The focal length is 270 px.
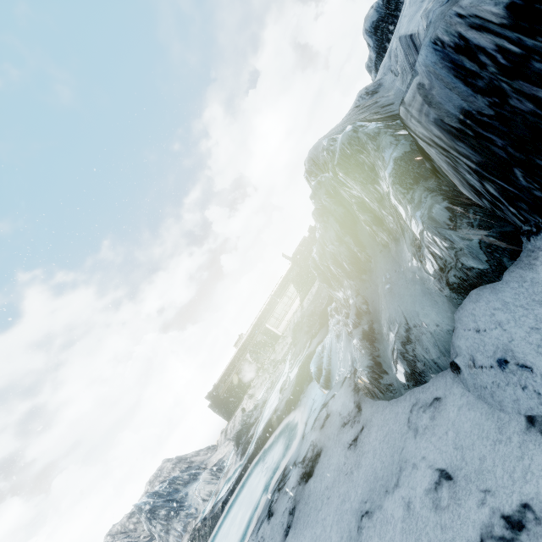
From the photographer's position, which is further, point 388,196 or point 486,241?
point 388,196

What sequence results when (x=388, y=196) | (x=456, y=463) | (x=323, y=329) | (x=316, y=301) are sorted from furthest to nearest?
(x=316, y=301) → (x=323, y=329) → (x=388, y=196) → (x=456, y=463)

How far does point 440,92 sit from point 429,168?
1151mm

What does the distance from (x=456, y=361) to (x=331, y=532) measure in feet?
13.8

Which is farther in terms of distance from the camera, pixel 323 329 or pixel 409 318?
pixel 323 329

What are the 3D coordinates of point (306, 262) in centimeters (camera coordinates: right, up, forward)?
(519, 119, 4003)

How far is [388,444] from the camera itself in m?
5.26

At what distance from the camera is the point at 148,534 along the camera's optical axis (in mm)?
24750

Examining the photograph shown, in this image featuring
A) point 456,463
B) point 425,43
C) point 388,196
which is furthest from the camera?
point 388,196

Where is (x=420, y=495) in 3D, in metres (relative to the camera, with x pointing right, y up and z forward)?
(2.10, -3.16, 3.80)

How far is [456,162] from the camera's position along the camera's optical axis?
141 inches

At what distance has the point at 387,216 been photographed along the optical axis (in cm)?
560

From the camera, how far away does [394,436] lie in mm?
5215

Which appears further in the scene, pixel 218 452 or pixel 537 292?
pixel 218 452

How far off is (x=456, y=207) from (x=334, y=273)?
406 centimetres

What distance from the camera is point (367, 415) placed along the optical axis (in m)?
6.50

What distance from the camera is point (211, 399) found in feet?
132

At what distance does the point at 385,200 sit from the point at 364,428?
16.9 feet

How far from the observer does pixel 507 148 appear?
10.1ft

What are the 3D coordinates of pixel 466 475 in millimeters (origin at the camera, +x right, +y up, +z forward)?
(2417, -2532, 3355)

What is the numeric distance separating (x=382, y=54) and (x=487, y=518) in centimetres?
1947

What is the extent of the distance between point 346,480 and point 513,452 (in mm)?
3893

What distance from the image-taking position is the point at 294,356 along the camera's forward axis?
23.3 m
